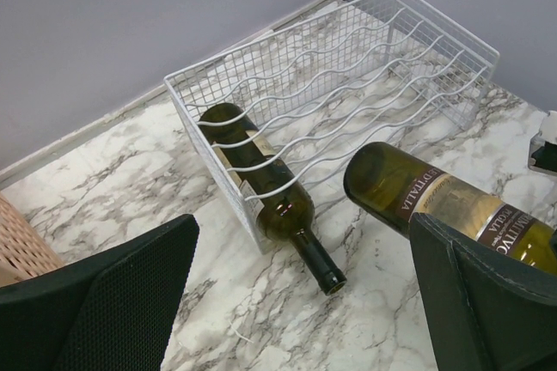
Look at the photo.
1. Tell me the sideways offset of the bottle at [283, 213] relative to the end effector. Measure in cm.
3.4 to the left
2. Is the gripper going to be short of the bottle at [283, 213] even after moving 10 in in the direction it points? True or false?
false
